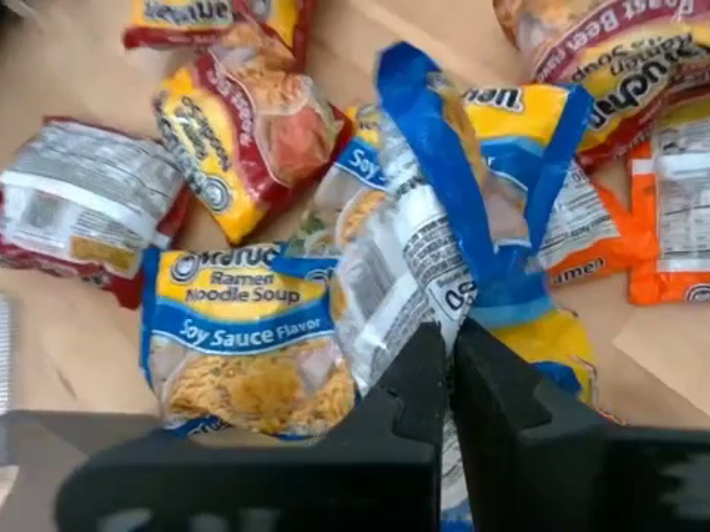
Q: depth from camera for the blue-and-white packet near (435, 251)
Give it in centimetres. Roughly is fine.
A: Approximately 10 centimetres.
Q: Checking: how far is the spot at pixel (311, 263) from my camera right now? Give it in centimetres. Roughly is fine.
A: I'd say 27 centimetres.
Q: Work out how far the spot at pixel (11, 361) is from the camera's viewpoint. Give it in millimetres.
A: 350 millimetres, roughly.
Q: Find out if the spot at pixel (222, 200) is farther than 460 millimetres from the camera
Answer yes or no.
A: No.
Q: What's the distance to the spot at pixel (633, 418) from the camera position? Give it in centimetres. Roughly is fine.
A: It's roughly 23 centimetres from the lens.
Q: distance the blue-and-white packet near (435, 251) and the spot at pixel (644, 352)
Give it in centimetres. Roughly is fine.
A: Roughly 20 centimetres.
